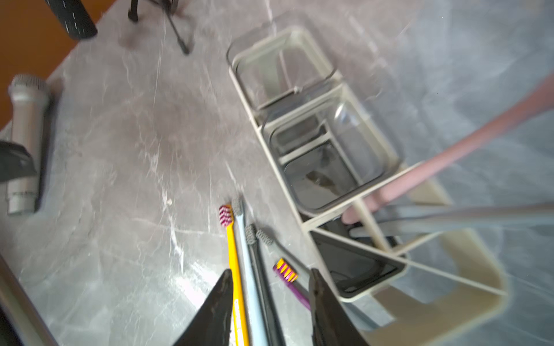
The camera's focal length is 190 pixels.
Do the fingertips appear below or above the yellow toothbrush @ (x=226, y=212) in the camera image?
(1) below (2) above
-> 1
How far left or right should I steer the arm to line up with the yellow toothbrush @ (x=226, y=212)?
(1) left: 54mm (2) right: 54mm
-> 1
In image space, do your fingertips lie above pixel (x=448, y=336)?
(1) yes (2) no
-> 1
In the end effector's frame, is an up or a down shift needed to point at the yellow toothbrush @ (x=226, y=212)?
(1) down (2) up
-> 1
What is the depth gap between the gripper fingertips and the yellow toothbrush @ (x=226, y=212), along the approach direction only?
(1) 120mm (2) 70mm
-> 1
